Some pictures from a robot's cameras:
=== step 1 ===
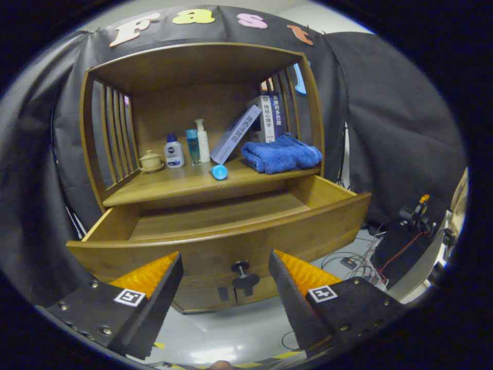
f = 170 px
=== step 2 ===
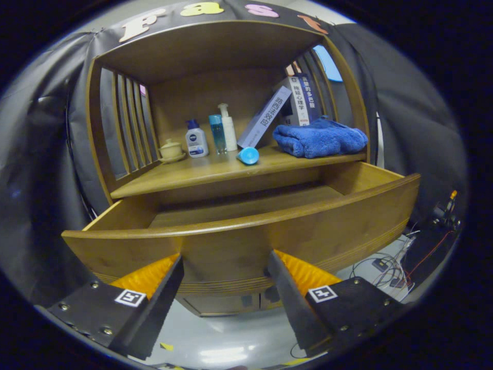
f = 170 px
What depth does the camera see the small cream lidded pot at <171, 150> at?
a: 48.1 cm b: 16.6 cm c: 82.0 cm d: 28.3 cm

a

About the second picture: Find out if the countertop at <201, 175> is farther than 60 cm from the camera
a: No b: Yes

a

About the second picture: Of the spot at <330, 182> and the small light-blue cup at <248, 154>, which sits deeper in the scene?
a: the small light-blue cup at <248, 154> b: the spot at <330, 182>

b

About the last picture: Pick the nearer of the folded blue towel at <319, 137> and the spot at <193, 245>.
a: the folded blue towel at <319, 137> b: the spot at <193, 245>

b

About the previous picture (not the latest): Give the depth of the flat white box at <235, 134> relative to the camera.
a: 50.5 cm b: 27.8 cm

a

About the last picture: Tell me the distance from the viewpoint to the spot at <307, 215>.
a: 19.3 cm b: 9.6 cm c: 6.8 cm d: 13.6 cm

d

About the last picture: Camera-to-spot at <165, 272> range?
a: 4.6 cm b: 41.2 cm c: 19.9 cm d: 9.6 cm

d

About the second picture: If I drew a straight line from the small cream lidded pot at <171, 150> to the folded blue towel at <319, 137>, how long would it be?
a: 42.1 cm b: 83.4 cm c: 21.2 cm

a

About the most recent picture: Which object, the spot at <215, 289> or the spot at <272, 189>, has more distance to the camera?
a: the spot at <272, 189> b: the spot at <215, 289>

a

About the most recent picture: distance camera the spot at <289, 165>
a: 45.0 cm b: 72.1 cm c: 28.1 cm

c

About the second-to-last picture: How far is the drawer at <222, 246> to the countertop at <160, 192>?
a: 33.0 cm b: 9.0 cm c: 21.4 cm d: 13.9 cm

c

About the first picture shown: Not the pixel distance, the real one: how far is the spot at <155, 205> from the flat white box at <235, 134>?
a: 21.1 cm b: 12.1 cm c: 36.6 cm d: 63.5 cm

c

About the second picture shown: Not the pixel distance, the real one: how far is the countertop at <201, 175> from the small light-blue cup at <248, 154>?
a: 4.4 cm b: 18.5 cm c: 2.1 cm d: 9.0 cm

d

